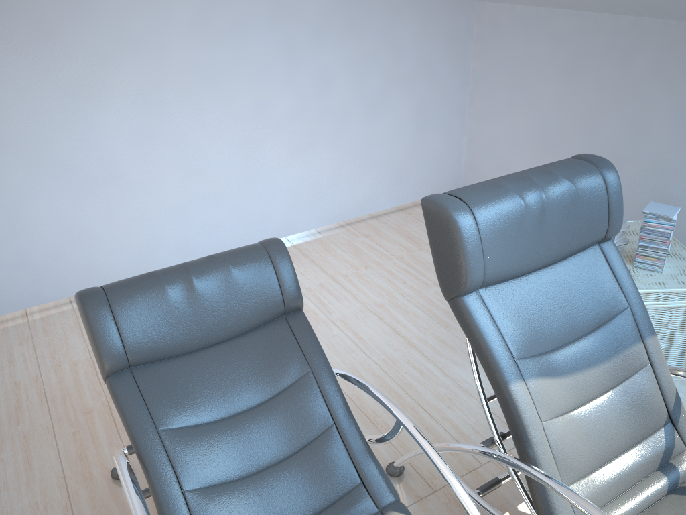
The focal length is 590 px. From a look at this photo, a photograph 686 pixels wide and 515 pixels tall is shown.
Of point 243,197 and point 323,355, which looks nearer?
point 323,355

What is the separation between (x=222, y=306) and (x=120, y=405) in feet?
1.48

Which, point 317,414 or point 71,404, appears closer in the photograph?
point 317,414

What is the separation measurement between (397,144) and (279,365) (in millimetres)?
2798

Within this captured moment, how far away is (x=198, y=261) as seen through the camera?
6.89 feet

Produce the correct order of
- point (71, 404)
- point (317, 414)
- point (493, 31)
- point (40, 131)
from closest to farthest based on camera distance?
point (317, 414) < point (71, 404) < point (40, 131) < point (493, 31)

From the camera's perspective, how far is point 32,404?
2.87 m

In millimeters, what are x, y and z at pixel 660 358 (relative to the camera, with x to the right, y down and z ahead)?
(1072, 341, 2007)

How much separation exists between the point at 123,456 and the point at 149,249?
2.18 metres

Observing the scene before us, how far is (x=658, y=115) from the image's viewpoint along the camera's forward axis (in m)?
3.37

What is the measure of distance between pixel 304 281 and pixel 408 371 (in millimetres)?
1078

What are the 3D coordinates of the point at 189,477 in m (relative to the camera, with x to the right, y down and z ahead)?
(-0.46, 0.66, 1.77)

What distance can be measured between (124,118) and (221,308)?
1845mm

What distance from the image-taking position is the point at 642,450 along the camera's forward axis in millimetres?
1938

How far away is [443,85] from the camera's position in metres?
4.49

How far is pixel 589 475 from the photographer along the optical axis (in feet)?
6.04

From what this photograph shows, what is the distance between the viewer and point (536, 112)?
412 cm

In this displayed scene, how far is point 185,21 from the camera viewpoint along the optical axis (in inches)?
132

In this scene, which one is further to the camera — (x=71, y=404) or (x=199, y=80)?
(x=199, y=80)

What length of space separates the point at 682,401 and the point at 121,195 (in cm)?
319

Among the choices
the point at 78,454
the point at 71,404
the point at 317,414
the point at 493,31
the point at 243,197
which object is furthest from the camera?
the point at 493,31

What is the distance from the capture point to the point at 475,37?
4.44 m

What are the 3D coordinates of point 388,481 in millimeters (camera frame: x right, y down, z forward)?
(146, 722, 1919)
